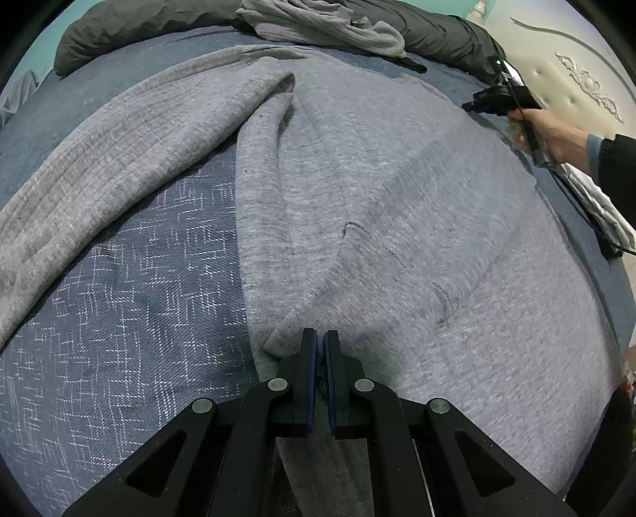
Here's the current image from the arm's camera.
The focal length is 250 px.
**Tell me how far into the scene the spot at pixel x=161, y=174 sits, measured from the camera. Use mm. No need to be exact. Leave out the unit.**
117

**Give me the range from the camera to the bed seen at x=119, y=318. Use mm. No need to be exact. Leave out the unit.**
90

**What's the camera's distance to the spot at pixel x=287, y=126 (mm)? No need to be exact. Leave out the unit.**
164

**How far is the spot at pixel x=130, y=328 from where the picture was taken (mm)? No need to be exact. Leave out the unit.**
90

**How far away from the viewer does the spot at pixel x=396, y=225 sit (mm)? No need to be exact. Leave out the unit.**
135

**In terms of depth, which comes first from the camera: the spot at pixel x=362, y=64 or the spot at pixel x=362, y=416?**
spot at pixel x=362, y=416

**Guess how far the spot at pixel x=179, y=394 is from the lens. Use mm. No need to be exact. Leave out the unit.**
84

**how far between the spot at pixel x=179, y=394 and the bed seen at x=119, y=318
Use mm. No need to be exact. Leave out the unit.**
49

